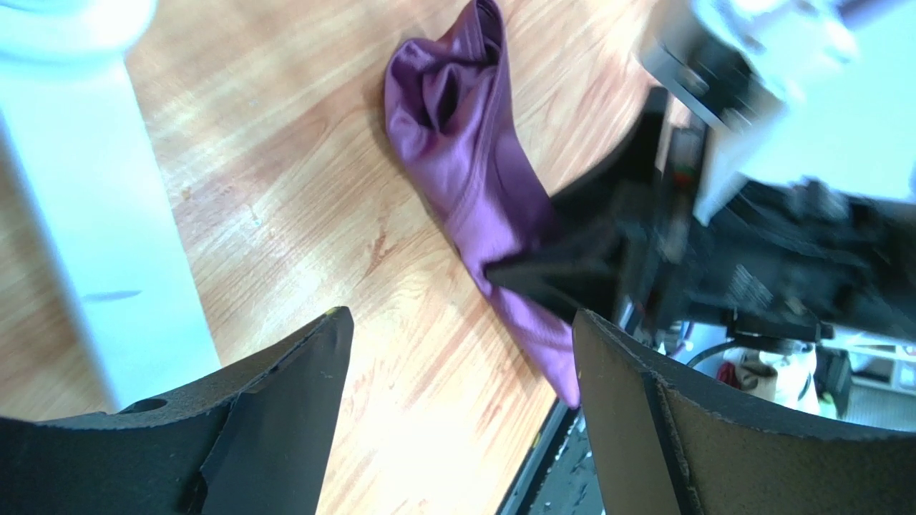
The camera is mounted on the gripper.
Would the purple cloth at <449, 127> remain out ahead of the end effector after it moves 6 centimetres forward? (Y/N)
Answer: Y
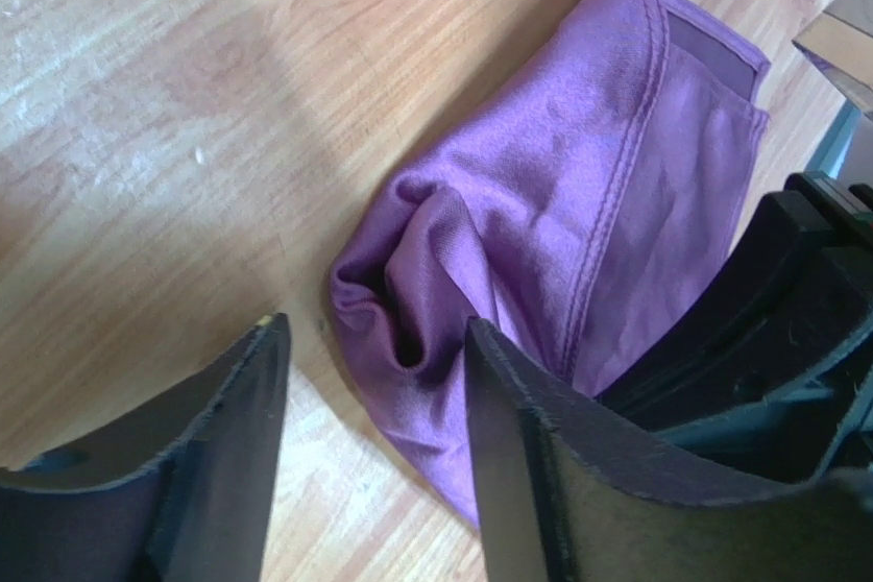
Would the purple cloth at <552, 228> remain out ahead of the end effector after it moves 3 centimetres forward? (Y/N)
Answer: Y
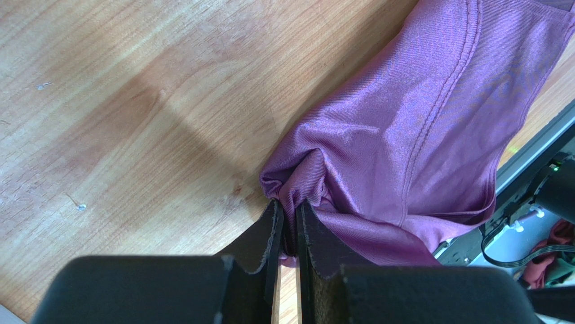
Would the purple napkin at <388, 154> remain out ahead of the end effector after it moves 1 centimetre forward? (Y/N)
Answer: Y
